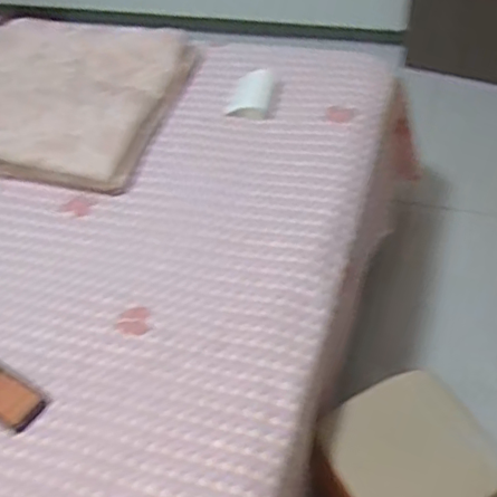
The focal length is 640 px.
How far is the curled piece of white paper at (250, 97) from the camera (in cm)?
147.7
